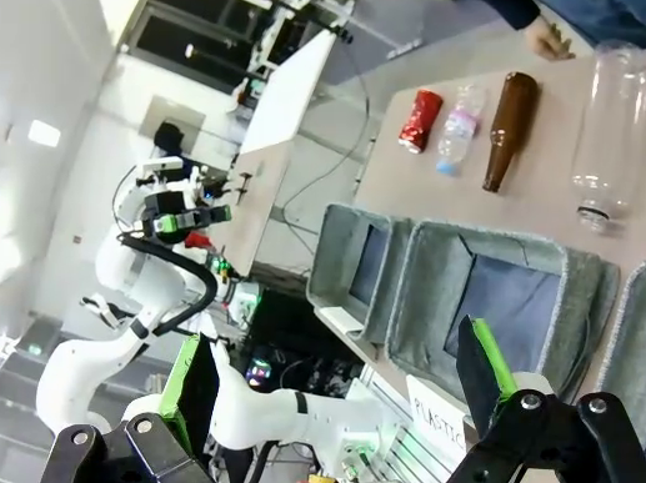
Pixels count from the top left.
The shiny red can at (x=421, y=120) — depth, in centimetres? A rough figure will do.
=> approximately 90 centimetres
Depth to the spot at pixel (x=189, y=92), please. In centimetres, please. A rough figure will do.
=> approximately 541 centimetres
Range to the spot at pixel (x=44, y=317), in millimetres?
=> approximately 5118 millimetres
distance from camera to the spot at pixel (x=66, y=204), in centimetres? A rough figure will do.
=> approximately 509 centimetres
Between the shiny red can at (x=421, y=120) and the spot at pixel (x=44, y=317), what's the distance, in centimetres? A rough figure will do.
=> approximately 583 centimetres
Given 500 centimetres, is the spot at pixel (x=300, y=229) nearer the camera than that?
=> yes
